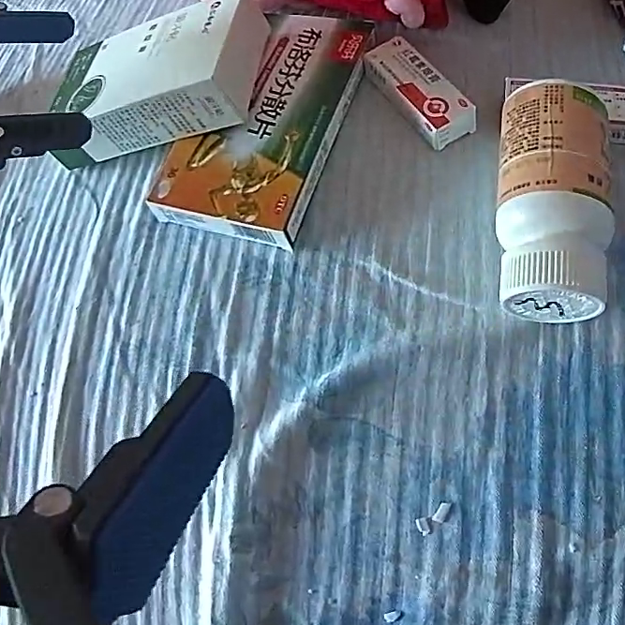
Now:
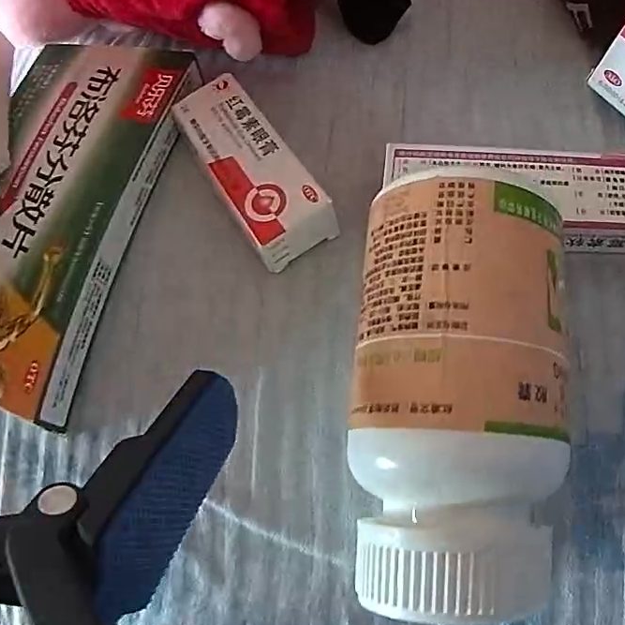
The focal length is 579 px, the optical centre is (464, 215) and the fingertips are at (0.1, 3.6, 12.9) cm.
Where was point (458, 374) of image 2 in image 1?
[560, 169]
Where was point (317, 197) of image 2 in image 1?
[467, 104]
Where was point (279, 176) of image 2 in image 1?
[442, 93]
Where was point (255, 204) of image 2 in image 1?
[429, 108]
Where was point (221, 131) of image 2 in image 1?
[401, 69]
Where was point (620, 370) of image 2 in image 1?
out of view
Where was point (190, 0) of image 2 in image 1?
out of view
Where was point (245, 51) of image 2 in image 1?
[415, 22]
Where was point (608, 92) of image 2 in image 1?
out of view
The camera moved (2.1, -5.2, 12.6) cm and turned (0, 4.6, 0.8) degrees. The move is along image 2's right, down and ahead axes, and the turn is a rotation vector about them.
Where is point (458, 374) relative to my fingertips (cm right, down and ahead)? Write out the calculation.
Match in image 1: (560, 169)
Lens distortion: small
Corrected for the turn = (560, 169) rotated by (0, -4.6, -0.8) degrees = (512, 168)
Shift in y = 168 - 374 = -206 px
Pixels from centre = 168 - 215 = -47 px
Depth = (focal length * move down - pixels from centre * move ahead) / shift = (579 * (-5.2) - (-47) * 12.6) / (-206) = (-3010.8 - (-592.2)) / (-206) = -2418.6 / (-206) = 11.7 cm
Right of the camera = (x - centre x) * depth / focal length = (458 - 464) * 11.7 / 579 = -0.1 cm
Down from the camera = (y - centre y) * depth / focal length = (374 - 215) * 11.7 / 579 = 3.2 cm
Offset = (right, down, depth) - fingertips = (-0.1, 3.2, 11.7) - (0.1, 3.6, 12.9) = (-0.2, -0.4, -1.2) cm
Between the fingers? yes
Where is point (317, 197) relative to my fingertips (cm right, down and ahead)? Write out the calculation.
Match in image 1: (467, 104)
Lens distortion: small
Corrected for the turn = (467, 104) rotated by (0, -4.6, -0.8) degrees = (419, 104)
Shift in x = 419 - 317 = 102 px
Pixels from centre = 419 - 464 = -45 px
Depth = (focal length * move right - pixels from centre * move ahead) / shift = (579 * 2.1 - (-45) * 12.6) / 102 = (1215.9 - (-567)) / 102 = 1782.9 / 102 = 17.5 cm
Right of the camera: about -4.6 cm
Down from the camera: about -0.6 cm
Offset = (right, down, depth) - fingertips = (-4.6, -0.6, 17.5) - (0.1, 3.6, 12.9) = (-4.7, -4.2, 4.6) cm
Between the fingers? no
